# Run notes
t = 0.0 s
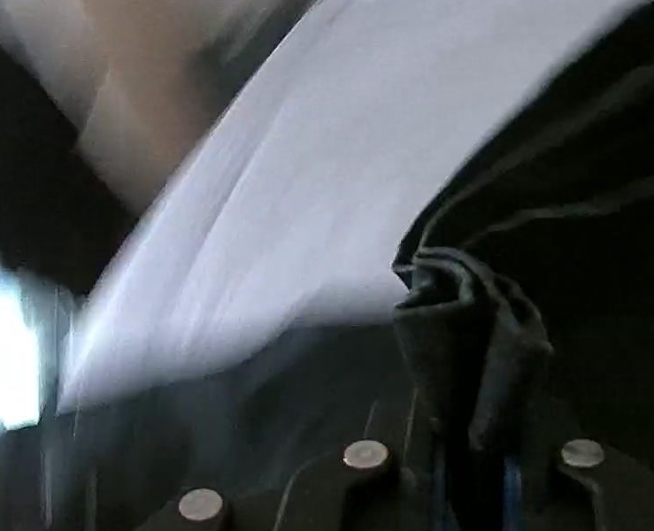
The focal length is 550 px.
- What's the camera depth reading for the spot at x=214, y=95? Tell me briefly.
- The spot at x=214, y=95 is at a depth of 190.7 centimeters.
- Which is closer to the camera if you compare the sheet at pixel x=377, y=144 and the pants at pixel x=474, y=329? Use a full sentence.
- Looking at the sheet at pixel x=377, y=144 and the pants at pixel x=474, y=329, the camera sits closer to the pants.
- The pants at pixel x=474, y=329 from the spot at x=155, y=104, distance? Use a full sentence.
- Between the pants at pixel x=474, y=329 and the spot at x=155, y=104, the distance is 197.2 centimeters.
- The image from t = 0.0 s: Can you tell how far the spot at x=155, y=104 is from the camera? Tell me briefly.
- The depth of the spot at x=155, y=104 is 184.8 centimeters.
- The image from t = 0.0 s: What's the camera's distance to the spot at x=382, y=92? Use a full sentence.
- The spot at x=382, y=92 has a depth from the camera of 72.1 centimeters.
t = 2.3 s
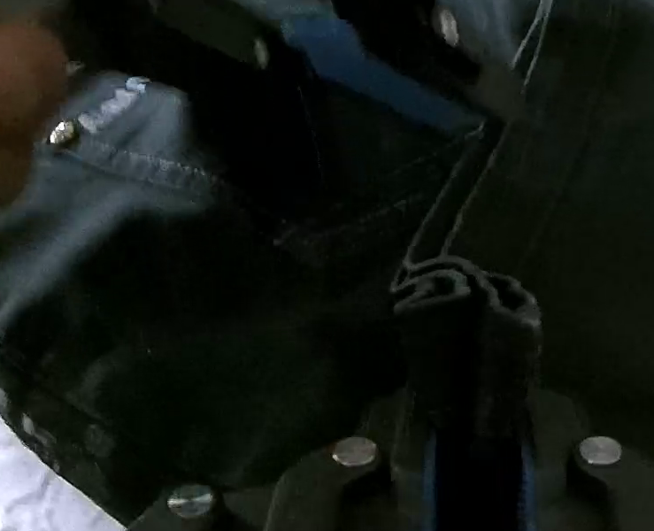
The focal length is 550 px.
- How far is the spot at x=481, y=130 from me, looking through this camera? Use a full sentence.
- The photo places the spot at x=481, y=130 at a depth of 14.9 centimeters.
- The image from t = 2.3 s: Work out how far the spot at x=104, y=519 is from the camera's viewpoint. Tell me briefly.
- The camera depth at the spot at x=104, y=519 is 13.9 centimeters.
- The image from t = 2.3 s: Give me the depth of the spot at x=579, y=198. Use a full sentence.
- Looking through the camera, the spot at x=579, y=198 is about 14.7 centimeters away.
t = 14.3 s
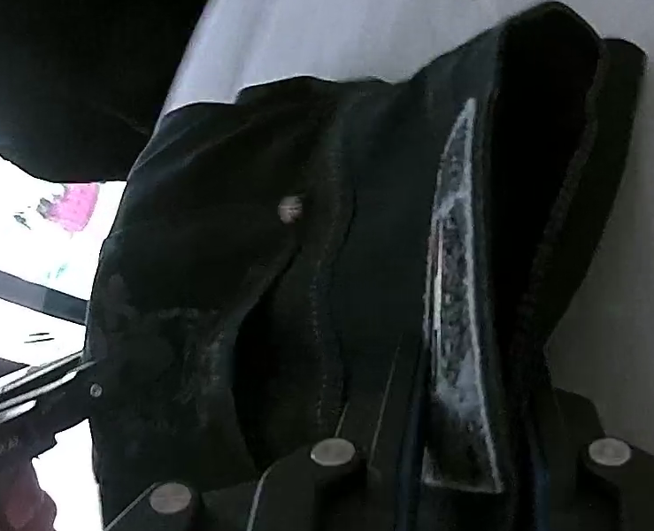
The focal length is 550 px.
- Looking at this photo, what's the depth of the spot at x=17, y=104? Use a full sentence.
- The range from the camera to the spot at x=17, y=104 is 80.7 centimeters.
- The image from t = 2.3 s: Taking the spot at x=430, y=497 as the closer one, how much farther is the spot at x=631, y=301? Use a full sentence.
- Along the optical axis, the spot at x=631, y=301 is offset behind the spot at x=430, y=497 by 5.9 centimeters.
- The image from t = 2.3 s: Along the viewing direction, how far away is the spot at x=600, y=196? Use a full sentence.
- Relative to the camera, the spot at x=600, y=196 sits at a depth of 14.7 centimeters.
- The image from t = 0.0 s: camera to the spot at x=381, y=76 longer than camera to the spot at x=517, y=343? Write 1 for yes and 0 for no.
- 1
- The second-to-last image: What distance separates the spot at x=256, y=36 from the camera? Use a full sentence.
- The spot at x=256, y=36 has a depth from the camera of 12.9 centimeters.
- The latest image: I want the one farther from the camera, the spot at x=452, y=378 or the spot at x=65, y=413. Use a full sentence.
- Depth comparison of the spot at x=452, y=378 and the spot at x=65, y=413: the farther is the spot at x=65, y=413.
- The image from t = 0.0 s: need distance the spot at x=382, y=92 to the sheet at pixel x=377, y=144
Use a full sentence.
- The distance separating the spot at x=382, y=92 and the sheet at pixel x=377, y=144 is roughly 15.5 centimeters.
